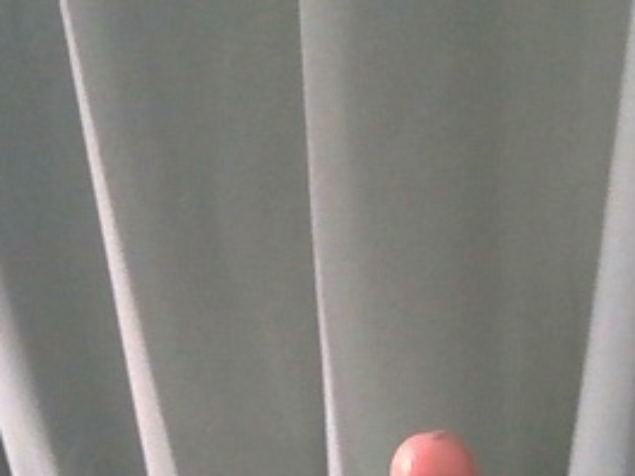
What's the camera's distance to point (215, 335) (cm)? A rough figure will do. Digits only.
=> 52
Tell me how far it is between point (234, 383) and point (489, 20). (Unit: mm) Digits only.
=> 248
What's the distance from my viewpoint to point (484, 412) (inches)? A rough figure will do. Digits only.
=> 18
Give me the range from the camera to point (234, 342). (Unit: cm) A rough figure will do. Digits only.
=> 52
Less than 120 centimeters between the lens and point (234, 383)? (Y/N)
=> Y
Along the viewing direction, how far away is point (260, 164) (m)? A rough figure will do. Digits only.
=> 0.48
